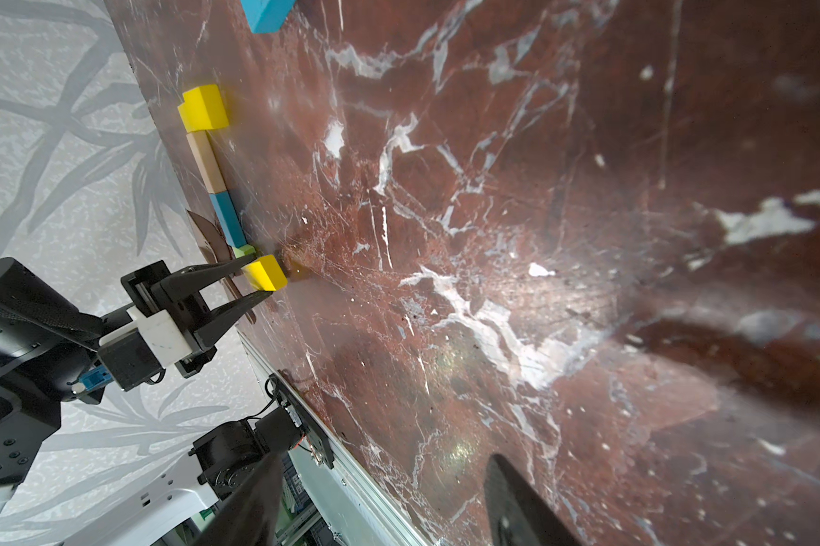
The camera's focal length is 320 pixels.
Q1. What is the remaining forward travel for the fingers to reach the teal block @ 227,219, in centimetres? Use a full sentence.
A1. To be level with the teal block @ 227,219, the gripper must still advance 29.4 cm.

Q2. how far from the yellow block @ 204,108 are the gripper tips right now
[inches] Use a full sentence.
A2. The distance separating the yellow block @ 204,108 from the fingertips is 11.5 in.

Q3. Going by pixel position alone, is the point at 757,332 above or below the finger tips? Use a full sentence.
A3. In the photo, the point at 757,332 is above the finger tips.

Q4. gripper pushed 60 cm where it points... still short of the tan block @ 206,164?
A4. No.

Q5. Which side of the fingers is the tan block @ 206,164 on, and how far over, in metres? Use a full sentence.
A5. The lateral shift required before the jaws line up with the tan block @ 206,164 is 0.192 m left.

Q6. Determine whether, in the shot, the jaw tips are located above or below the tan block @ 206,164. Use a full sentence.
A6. In the shot, the jaw tips are below the tan block @ 206,164.

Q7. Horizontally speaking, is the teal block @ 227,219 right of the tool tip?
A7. No.

